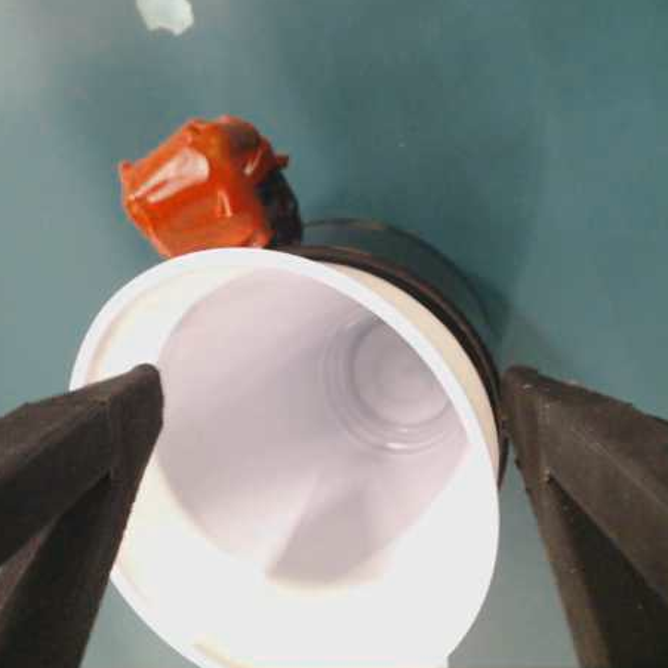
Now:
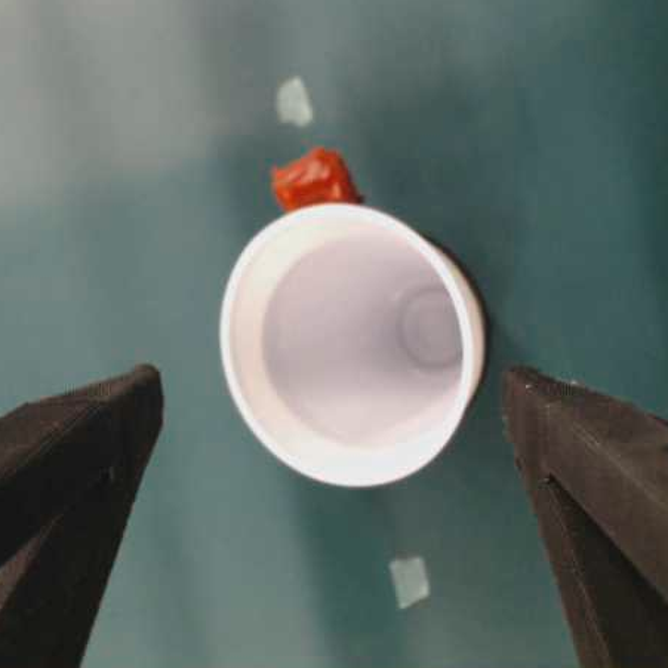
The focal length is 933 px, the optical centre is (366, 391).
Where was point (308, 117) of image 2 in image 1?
[187, 20]
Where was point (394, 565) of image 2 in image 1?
hidden
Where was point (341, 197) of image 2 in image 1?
[232, 215]
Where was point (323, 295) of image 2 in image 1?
[239, 334]
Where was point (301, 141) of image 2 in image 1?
[184, 57]
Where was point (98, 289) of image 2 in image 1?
out of view
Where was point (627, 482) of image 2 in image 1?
on the gripper
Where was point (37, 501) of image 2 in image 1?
on the gripper
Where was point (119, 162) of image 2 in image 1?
out of view
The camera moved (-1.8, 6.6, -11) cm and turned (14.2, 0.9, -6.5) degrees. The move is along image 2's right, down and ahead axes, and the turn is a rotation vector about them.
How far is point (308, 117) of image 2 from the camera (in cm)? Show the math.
In image 1: (187, 20)
Lens distortion: small
With the camera's turn undone = (187, 20) rotated by (-14.2, -0.9, 6.5) degrees = (212, 250)
Disparity in y = 250 - 117 = 133 px
Pixels from centre = 250 - 391 = -141 px
Depth = (focal length · move down - pixels from centre · move ahead) / disparity = (933 · 6.6 - (-141) · (-11)) / 133 = (6157.8 - 1551) / 133 = 4606.8 / 133 = 34.6 cm
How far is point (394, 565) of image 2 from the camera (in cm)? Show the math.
In image 1: hidden, so can't triangulate
Depth ≈ 35.0 cm
